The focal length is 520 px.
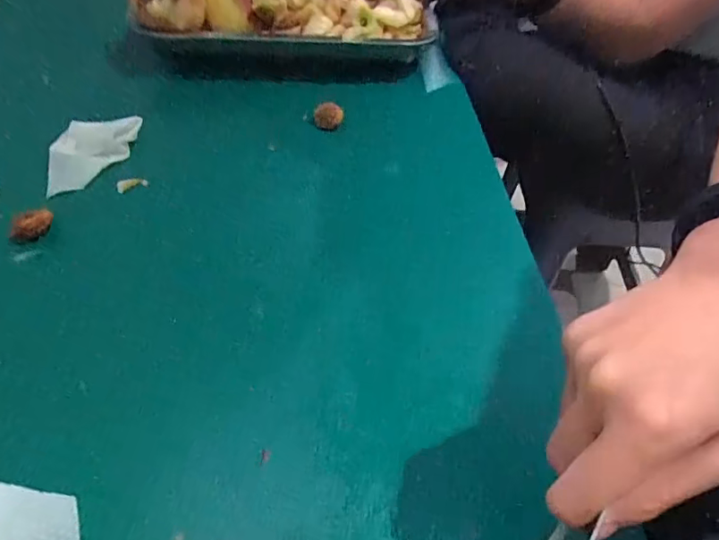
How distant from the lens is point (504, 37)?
622mm

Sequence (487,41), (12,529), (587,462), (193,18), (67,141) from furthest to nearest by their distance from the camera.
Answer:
1. (487,41)
2. (193,18)
3. (67,141)
4. (12,529)
5. (587,462)

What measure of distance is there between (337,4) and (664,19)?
0.37 m

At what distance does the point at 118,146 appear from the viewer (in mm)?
469

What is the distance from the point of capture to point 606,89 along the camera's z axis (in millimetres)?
679

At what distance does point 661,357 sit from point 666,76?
0.62 metres

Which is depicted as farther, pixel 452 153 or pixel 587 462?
pixel 452 153

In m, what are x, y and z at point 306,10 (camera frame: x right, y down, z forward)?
(-0.059, -0.286, 0.570)

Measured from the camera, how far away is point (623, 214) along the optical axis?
0.87 meters

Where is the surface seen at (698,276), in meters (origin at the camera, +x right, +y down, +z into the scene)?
(0.144, 0.003, 0.220)

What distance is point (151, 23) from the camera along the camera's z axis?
530mm

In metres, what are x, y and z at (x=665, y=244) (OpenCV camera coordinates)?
(0.531, -0.044, 0.899)

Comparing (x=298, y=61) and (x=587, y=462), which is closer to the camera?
(x=587, y=462)

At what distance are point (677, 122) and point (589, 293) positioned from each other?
726 mm

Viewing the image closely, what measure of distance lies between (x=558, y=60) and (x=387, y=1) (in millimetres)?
233

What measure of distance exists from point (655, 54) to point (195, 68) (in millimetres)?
547

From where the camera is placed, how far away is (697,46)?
629 mm

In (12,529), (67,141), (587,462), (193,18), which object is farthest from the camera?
(193,18)

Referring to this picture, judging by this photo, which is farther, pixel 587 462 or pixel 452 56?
pixel 452 56

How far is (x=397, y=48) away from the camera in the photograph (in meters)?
0.57

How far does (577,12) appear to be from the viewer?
1.859 feet

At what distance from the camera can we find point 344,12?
1.902 ft

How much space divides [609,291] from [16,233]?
1334 mm
